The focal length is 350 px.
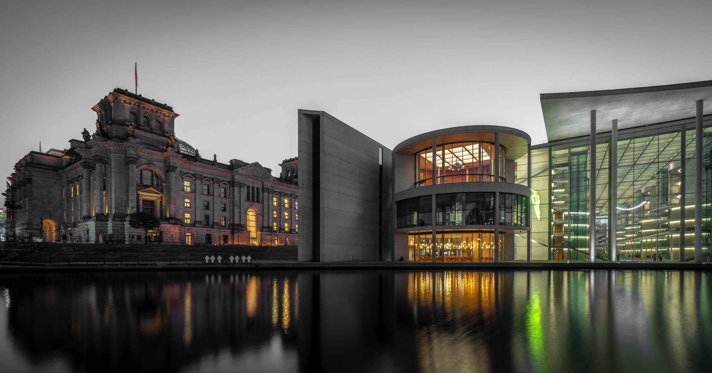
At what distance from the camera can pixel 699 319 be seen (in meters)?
9.43

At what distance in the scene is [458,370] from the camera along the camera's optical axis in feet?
17.9

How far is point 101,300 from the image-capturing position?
42.9ft

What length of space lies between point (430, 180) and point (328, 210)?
1344 cm

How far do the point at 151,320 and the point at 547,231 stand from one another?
45111mm

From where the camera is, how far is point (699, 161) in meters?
34.4

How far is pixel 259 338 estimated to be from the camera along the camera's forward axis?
7.36m

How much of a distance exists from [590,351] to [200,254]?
4660 cm

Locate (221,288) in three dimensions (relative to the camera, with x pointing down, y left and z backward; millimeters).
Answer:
(4851, 6399, -16562)

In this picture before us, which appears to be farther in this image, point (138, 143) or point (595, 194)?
point (138, 143)

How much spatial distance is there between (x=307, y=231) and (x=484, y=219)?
1845 cm

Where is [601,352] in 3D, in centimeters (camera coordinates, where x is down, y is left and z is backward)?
(307, -454, -642)

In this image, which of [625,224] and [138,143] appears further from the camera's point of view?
[138,143]

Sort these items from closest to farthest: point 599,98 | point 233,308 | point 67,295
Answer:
point 233,308
point 67,295
point 599,98

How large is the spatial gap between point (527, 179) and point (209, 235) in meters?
60.5

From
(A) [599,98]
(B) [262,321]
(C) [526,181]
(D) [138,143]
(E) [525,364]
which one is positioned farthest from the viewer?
(D) [138,143]

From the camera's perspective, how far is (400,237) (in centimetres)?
4256

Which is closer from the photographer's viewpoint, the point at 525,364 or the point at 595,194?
the point at 525,364

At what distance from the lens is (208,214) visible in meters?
72.9

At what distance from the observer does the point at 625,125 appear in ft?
129

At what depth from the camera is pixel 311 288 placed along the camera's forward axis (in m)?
16.4

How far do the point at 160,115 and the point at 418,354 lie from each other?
78802 mm

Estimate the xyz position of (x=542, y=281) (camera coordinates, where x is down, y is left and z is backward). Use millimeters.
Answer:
(5339, -10454, -19484)
